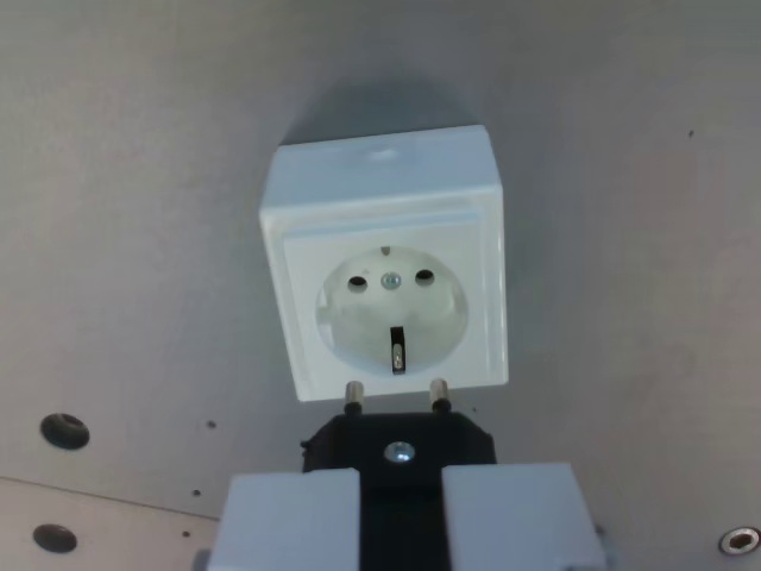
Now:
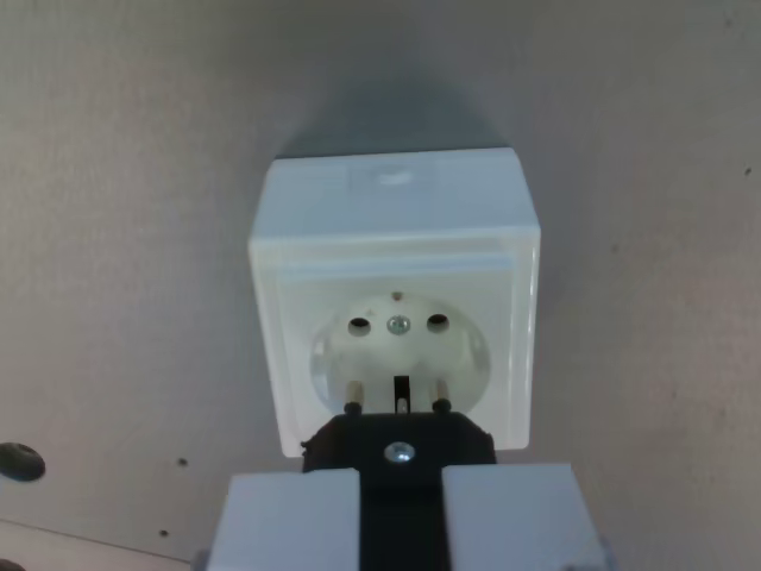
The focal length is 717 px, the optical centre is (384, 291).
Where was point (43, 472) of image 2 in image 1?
[87, 441]
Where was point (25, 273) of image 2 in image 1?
[67, 258]
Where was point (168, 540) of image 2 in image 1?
[200, 499]
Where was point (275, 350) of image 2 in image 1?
[286, 303]
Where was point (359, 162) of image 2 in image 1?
[351, 144]
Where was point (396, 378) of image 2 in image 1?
[392, 329]
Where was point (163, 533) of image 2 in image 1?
[196, 493]
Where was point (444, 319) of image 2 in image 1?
[430, 274]
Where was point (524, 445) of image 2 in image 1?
[503, 382]
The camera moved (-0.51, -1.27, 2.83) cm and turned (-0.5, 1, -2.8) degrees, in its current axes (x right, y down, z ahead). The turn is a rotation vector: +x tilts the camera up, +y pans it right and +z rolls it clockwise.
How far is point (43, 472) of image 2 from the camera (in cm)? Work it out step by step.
In image 1: (87, 441)
Lens distortion: small
Without the rotation = (87, 441) rotated by (0.5, -1, 2.8) degrees = (66, 421)
Shift in y = 421 - 472 = -51 px
Pixels from centre = 421 - 291 = 130 px
Depth = (focal length * move down - pixels from centre * move ahead) / shift = (717 * (-1.27) - 130 * 2.83) / (-51) = (-910.59 - 367.9) / (-51) = -1278.49 / (-51) = 25.1 cm
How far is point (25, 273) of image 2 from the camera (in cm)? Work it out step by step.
In image 1: (67, 258)
Lens distortion: small
Without the rotation = (67, 258) rotated by (0.5, -1, 2.8) degrees = (54, 236)
Shift in y = 236 - 273 = -37 px
Pixels from centre = 236 - 291 = -55 px
Depth = (focal length * move down - pixels from centre * move ahead) / shift = (717 * (-1.27) - (-55) * 2.83) / (-37) = (-910.59 - (-155.65)) / (-37) = -754.94 / (-37) = 20.4 cm
